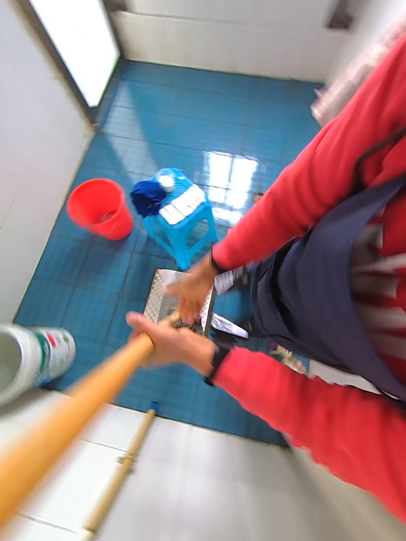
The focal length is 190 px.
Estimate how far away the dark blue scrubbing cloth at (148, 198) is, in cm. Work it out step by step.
Opposite edges: (148, 179), (148, 216)
True size ≈ 17.0 cm
Size in the image = 216 − 179 = 37 px
Depth = focal length × true size ÷ size in the image = 190 × 17.0 ÷ 37 = 87.3 cm
